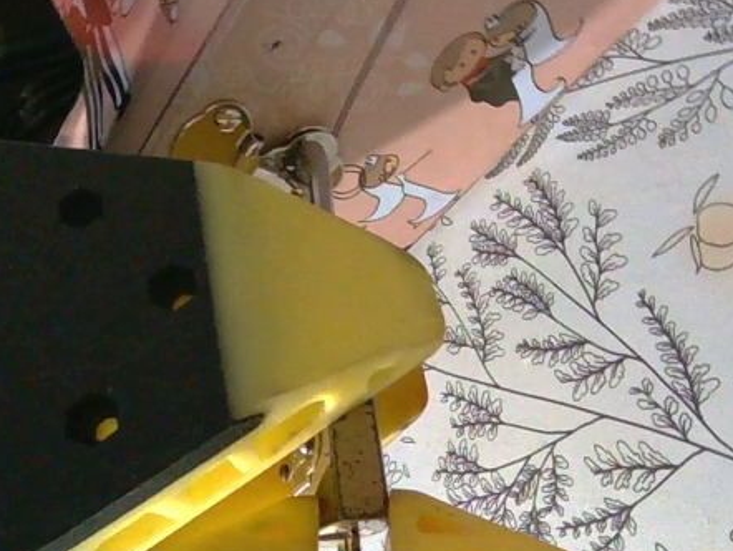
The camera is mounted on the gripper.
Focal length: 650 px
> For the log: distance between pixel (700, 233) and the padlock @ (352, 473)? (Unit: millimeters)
Estimated: 88 mm.
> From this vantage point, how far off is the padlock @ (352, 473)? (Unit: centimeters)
Looks like 9 cm.
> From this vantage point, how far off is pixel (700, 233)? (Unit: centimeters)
It's roughly 13 cm from the lens.
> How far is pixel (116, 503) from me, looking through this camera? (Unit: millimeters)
Looks like 66 mm.
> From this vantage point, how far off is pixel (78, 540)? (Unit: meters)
It's 0.07 m away.
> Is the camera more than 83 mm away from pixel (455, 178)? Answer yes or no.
Yes
